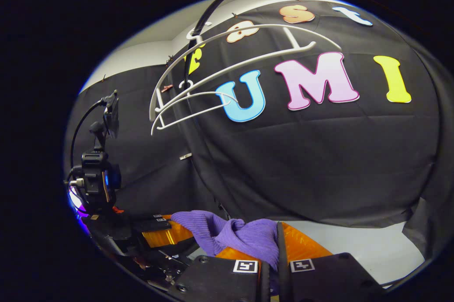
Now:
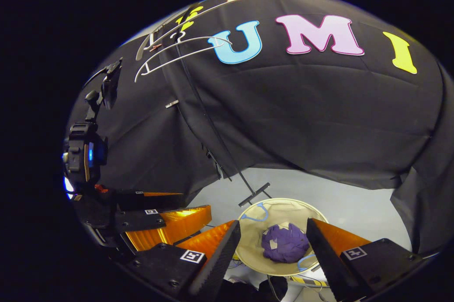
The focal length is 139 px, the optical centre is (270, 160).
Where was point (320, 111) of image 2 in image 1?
[325, 165]
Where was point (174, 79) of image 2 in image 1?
[187, 132]
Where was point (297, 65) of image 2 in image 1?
[299, 122]
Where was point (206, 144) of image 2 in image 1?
[218, 197]
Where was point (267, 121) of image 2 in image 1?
[276, 178]
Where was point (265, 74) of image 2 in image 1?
[270, 134]
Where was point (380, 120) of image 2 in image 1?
[381, 163]
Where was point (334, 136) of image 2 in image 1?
[339, 187]
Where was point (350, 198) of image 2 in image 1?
[361, 240]
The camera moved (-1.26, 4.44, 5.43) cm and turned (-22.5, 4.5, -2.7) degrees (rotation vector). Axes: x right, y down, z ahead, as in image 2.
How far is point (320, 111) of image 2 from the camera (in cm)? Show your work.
In image 1: (325, 165)
Lens distortion: too large to triangulate
Depth: about 60.5 cm
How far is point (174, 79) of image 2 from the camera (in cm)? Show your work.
In image 1: (187, 132)
Lens distortion: too large to triangulate
Depth: about 63.1 cm
